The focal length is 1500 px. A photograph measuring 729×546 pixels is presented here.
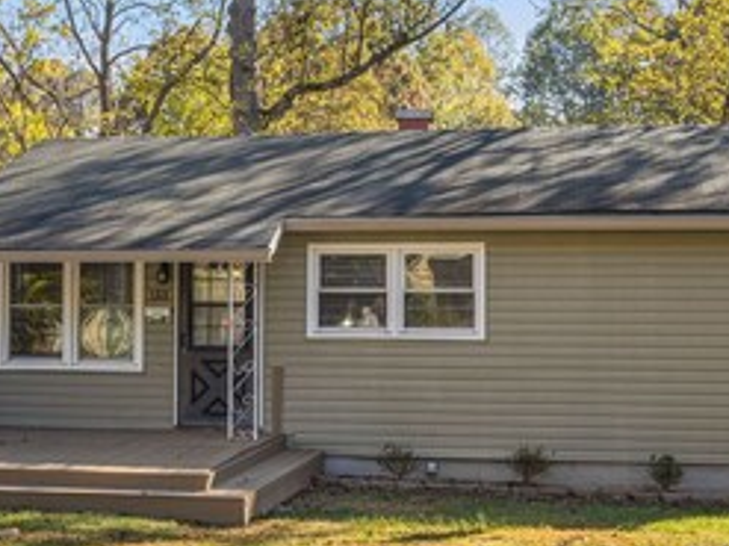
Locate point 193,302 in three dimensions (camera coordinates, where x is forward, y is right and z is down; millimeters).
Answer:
(17371, -1999, 344)

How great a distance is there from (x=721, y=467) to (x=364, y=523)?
16.1ft

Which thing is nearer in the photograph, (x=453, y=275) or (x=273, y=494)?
(x=273, y=494)

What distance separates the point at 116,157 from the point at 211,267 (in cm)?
338

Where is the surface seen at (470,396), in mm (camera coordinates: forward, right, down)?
(16560, 1140, 1358)

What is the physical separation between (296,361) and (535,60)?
218ft

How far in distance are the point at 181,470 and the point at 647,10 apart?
19696mm

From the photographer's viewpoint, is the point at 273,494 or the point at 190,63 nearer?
the point at 273,494

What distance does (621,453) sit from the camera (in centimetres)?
1632

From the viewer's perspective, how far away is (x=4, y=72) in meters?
32.2

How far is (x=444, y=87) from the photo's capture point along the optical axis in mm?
54386

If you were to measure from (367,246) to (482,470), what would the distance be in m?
2.76

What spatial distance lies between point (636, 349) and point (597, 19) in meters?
15.4

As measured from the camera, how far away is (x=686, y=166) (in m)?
17.4

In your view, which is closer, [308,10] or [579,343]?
[579,343]

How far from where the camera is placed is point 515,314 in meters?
16.5

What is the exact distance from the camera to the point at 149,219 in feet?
55.7

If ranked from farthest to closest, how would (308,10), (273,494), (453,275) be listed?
(308,10), (453,275), (273,494)

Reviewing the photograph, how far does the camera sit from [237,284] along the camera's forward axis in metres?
17.0

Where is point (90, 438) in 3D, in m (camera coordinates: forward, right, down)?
(16.13, -3.00, 1.81)

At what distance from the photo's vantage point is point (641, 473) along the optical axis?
53.4 ft

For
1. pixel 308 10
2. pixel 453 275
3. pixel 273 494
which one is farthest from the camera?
pixel 308 10

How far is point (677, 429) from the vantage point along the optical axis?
16.2m
